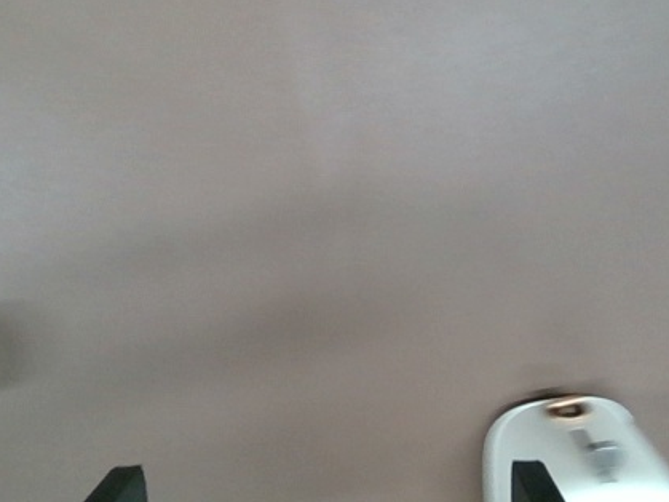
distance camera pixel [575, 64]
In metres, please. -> 0.517 m
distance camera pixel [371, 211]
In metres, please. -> 0.561 m
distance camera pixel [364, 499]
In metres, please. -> 0.621 m
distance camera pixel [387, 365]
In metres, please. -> 0.589 m
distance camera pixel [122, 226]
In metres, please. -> 0.587 m
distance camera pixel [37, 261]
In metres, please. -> 0.603 m
